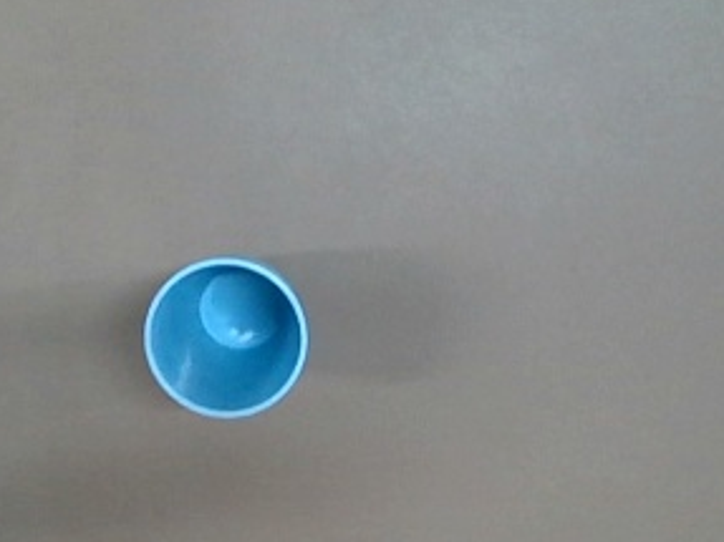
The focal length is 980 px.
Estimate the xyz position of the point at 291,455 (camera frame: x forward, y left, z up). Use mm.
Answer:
(580, 43, -111)

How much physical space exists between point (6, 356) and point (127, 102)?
0.546 ft

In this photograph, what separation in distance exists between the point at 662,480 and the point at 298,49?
0.331 metres

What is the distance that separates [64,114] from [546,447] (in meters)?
0.341

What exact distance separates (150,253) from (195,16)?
0.443ft

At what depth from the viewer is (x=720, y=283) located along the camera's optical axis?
1.880ft

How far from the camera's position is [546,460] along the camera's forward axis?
1.915ft

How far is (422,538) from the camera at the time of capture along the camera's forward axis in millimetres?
588

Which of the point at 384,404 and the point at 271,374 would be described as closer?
the point at 271,374

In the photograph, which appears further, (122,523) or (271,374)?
(122,523)

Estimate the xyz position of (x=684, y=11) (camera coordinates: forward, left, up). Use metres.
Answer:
(0.554, -0.176, 0.141)

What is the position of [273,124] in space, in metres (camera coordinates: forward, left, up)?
(0.558, 0.050, 0.082)

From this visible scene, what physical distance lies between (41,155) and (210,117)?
10.0cm

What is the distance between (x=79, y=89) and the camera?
55.3cm

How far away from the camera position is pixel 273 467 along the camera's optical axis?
581 millimetres

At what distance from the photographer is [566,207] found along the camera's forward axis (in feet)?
1.858

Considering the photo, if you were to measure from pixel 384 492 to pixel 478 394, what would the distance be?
0.082 metres

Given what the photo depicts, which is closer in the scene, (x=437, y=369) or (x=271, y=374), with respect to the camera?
(x=271, y=374)

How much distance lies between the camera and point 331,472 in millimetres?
582

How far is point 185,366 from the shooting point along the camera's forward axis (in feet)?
1.730

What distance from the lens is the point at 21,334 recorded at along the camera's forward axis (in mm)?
568
